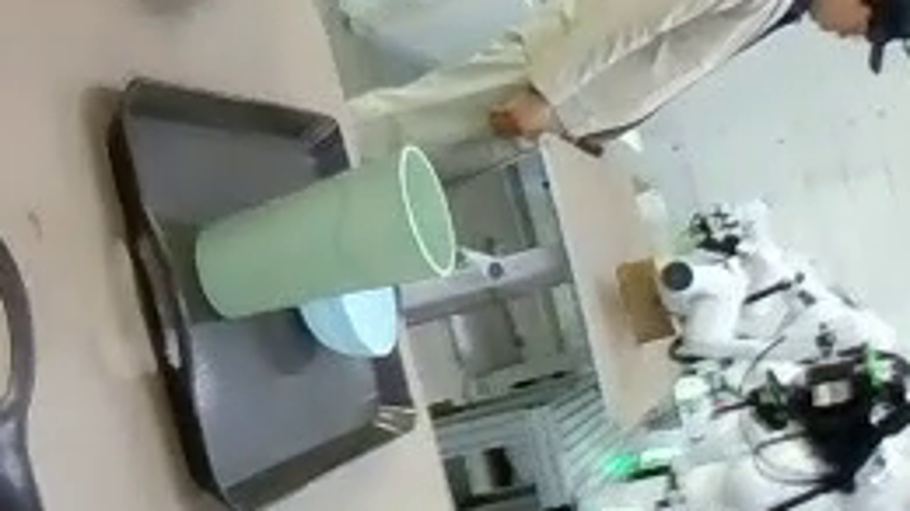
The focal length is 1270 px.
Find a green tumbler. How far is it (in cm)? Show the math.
Location: (369, 225)
Opposite edges: (198, 259), (444, 207)
Span in pixels = √((444 − 198)² + (259 − 207)²) = 251 px
Physical span ≈ 16.5 cm
Distance = focal length × physical span ÷ span in pixels = 1270 × 16.5 ÷ 251 = 83.5 cm
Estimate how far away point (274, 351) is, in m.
0.918
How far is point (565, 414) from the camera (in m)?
2.575
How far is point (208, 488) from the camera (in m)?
0.765
